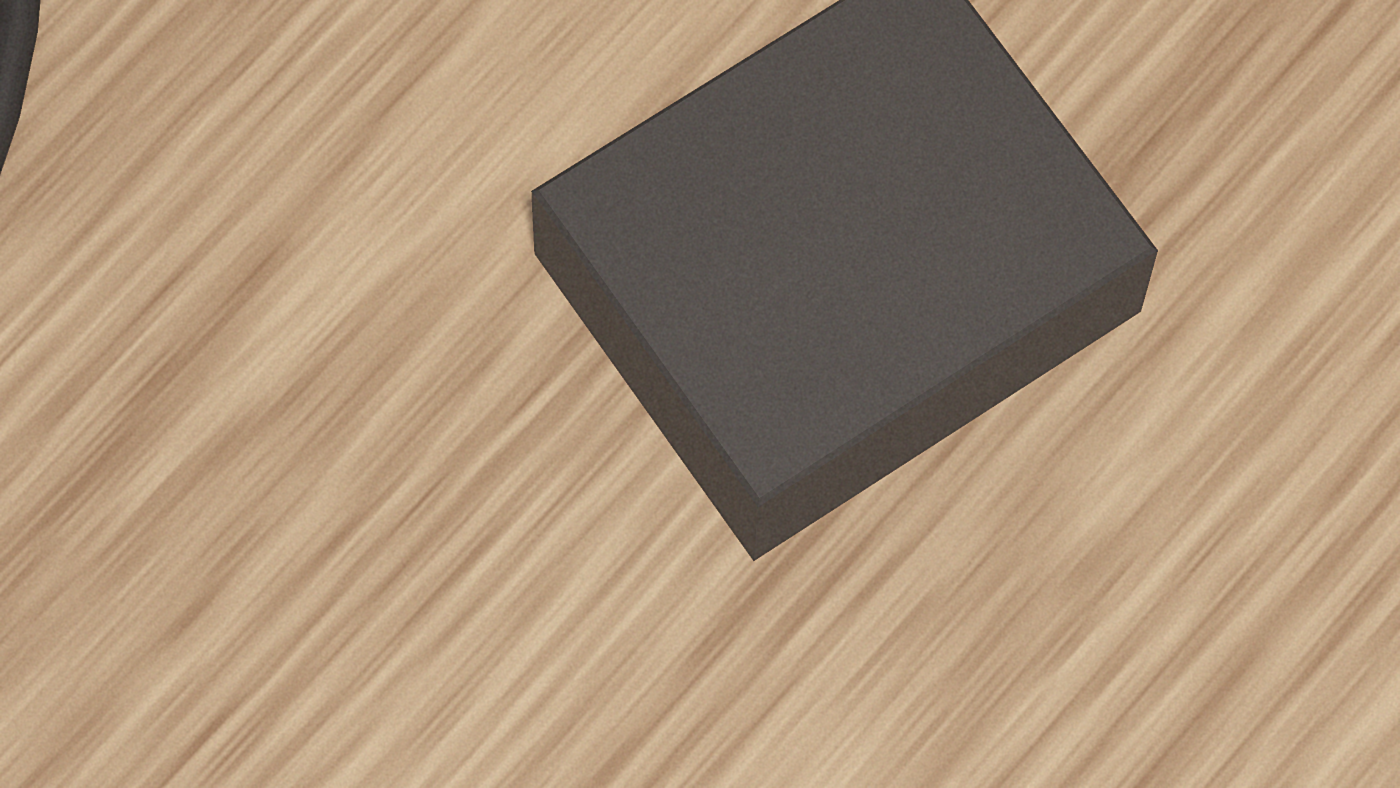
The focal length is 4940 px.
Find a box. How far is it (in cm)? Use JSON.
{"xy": [840, 255], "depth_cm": 71.6}
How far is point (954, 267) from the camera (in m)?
0.716
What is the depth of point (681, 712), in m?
0.721
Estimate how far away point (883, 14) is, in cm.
72.9
